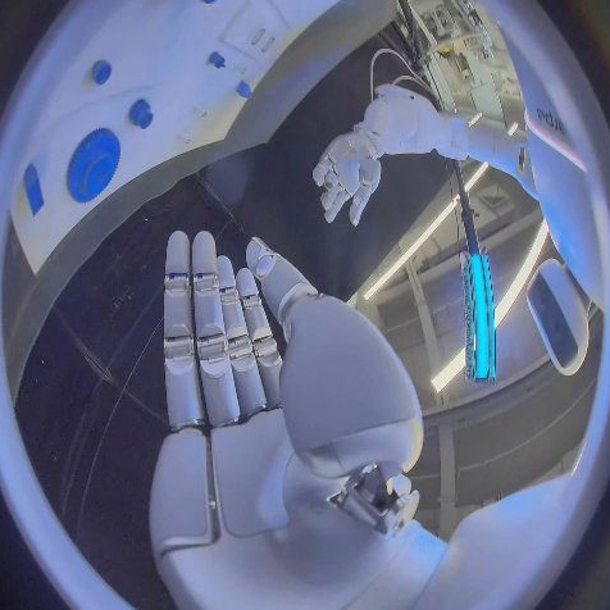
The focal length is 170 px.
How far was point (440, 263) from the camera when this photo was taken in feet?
8.489

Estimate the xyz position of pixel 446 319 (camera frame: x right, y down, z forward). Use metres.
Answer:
(2.349, 0.196, 2.307)

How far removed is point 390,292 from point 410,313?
0.473 metres

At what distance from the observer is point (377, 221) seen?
1.180 m

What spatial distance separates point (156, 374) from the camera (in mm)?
539

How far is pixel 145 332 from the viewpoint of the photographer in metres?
0.526

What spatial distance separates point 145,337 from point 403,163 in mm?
1733

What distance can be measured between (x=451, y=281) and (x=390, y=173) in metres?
2.351

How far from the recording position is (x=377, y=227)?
1.205 metres

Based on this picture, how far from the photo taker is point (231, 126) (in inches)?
11.37

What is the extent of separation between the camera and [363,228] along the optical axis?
1.187 metres

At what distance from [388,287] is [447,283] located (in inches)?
42.76

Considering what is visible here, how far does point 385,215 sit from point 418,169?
0.436m

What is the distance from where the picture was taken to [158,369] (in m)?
0.550

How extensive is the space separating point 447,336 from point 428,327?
633 millimetres

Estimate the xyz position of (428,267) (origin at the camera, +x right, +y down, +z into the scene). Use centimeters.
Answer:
(231.3, -56.2, 272.8)

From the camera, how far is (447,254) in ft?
8.305

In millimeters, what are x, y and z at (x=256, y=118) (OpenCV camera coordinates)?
(-132, -421, 366)
